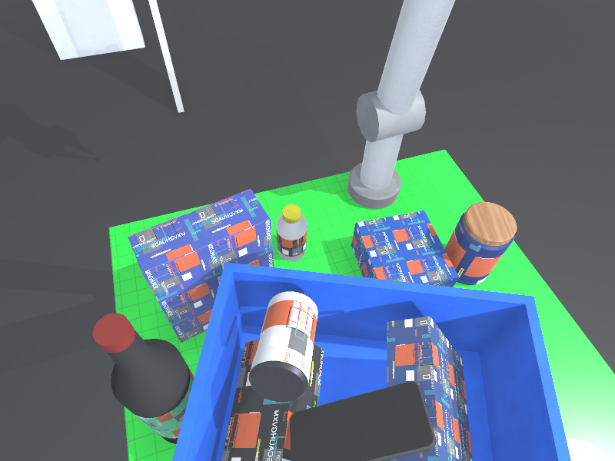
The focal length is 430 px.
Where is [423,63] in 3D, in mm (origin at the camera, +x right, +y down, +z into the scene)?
(161, -233, 596)

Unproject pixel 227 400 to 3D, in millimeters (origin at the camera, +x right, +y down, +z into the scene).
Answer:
(-115, 245, 617)

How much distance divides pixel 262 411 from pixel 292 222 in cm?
28.9

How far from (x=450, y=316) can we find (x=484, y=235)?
14.4cm

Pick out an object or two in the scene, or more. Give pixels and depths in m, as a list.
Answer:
- jar (480, 241): 0.653 m
- can (285, 348): 0.466 m
- bottle (146, 375): 0.418 m
- box (402, 250): 0.702 m

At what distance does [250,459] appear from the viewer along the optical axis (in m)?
0.506

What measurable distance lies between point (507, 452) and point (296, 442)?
0.277m

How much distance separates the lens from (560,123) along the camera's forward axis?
2233mm

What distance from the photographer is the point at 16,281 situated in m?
1.601

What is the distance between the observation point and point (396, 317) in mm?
609

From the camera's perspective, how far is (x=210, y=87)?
2.336 m

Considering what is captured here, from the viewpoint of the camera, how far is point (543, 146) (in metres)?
2.124

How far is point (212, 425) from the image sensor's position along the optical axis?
0.533 metres

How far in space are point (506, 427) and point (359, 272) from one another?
31.9cm

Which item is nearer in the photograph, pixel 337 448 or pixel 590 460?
pixel 337 448

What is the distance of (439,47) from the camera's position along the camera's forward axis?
8.644 feet

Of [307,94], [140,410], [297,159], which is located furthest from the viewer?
[307,94]

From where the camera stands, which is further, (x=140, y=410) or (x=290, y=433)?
(x=290, y=433)
